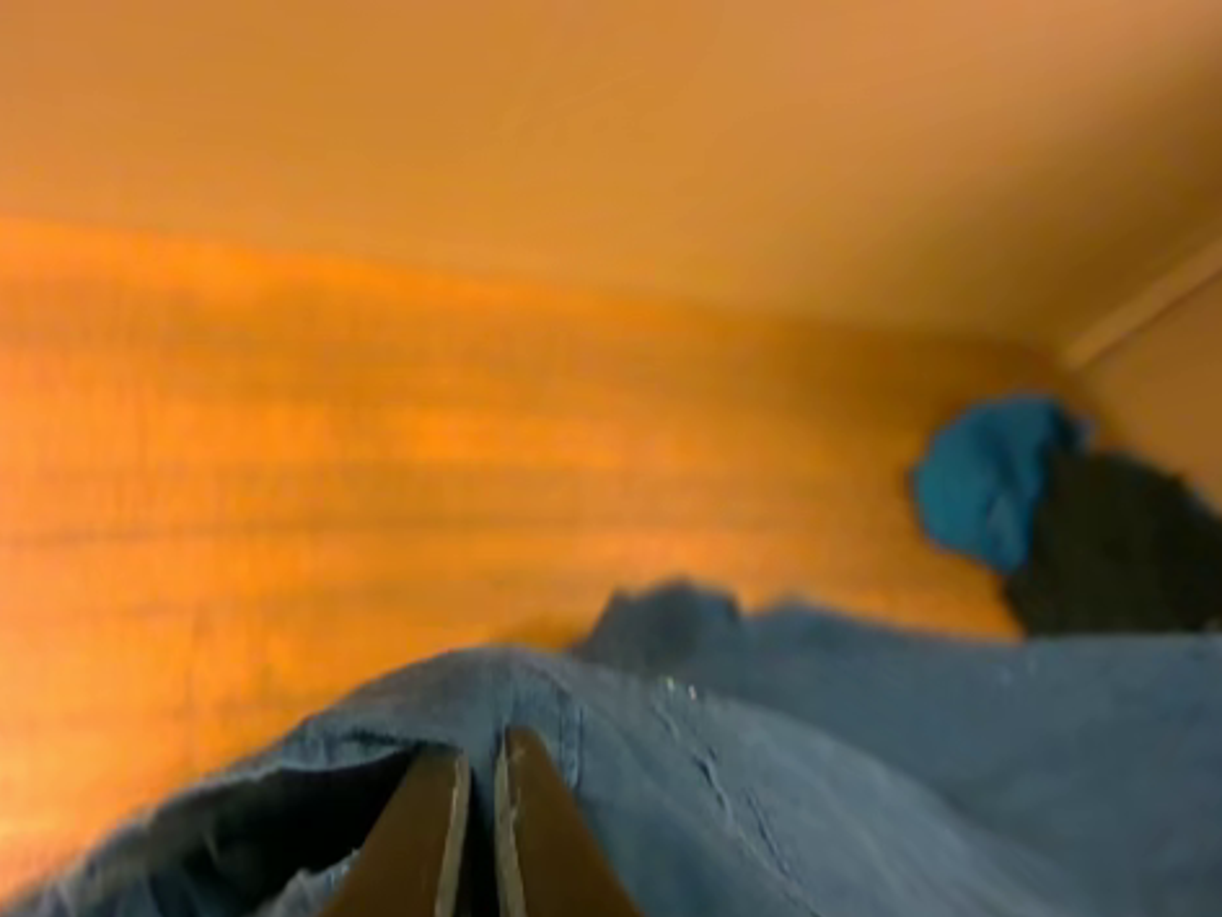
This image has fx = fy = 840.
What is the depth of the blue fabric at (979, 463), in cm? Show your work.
Actual span ≈ 9.9 cm
Opposite edges: (933, 440), (1039, 494)
Span in pixels = √((1039 - 933)² + (494 - 440)²) = 119 px
Depth = focal length × actual span / span in pixels = 840 × 9.9 / 119 = 69.9 cm
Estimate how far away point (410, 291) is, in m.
0.619
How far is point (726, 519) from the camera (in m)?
0.598
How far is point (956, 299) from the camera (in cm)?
82.6
